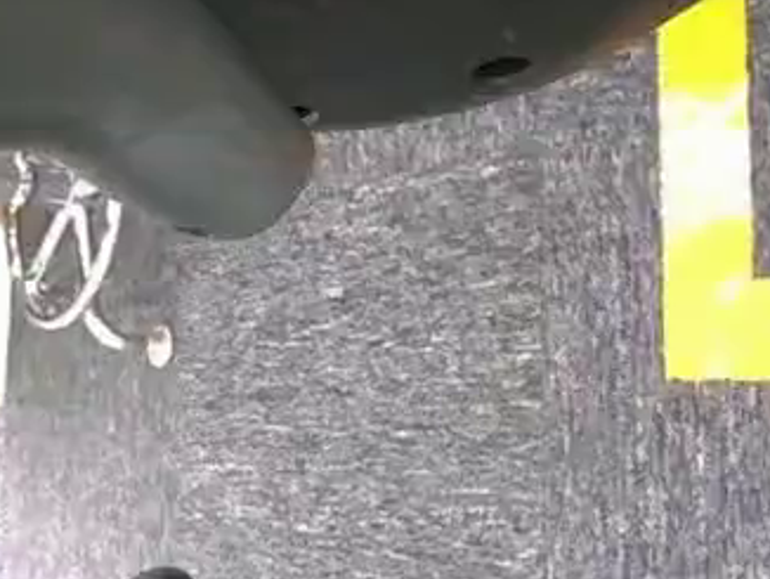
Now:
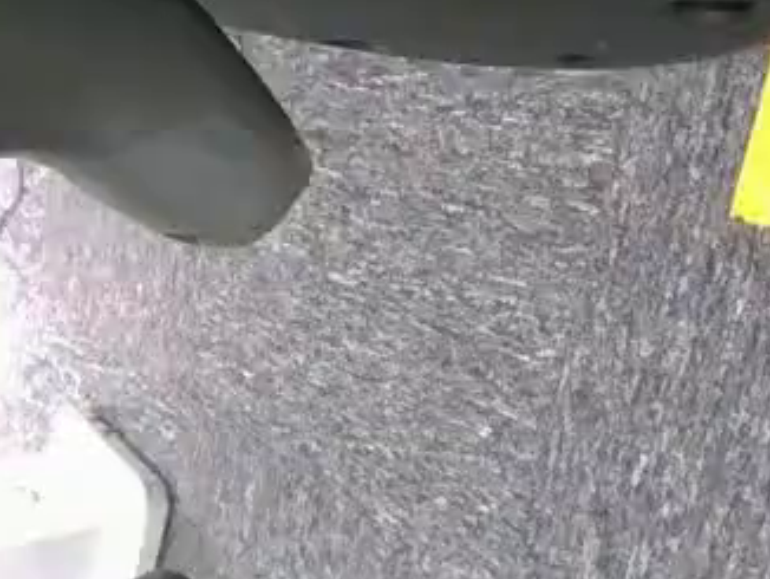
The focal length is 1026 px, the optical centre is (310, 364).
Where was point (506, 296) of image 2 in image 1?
[474, 506]
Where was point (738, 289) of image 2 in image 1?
[693, 445]
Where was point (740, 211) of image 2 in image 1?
[674, 373]
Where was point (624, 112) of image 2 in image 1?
[542, 309]
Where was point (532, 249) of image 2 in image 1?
[488, 455]
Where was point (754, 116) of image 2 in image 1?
[661, 285]
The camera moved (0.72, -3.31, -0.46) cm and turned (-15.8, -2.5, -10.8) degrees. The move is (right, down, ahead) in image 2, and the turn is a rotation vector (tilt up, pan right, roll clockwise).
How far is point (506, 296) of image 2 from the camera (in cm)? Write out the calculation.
In image 1: (474, 506)
Lens distortion: small
Without the rotation = (474, 506) rotated by (15.8, 2.5, 10.8) degrees = (517, 256)
Disparity in y = 256 - 296 = -40 px
Pixels from centre = 256 - 364 = -108 px
Depth = (focal length × move down - pixels from centre × move ahead) / disparity = (1026 × (-3.31) - (-108) × (-0.46)) / (-40) = (-3396.06 - 49.68) / (-40) = -3445.74 / (-40) = 86.1 cm
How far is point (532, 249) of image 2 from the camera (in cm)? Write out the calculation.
In image 1: (488, 455)
Lens distortion: small
Without the rotation = (488, 455) rotated by (15.8, 2.5, 10.8) degrees = (543, 208)
Disparity in y = 208 - 249 = -41 px
Pixels from centre = 208 - 364 = -156 px
Depth = (focal length × move down - pixels from centre × move ahead) / disparity = (1026 × (-3.31) - (-156) × (-0.46)) / (-41) = (-3396.06 - 71.76) / (-41) = -3467.82 / (-41) = 84.6 cm
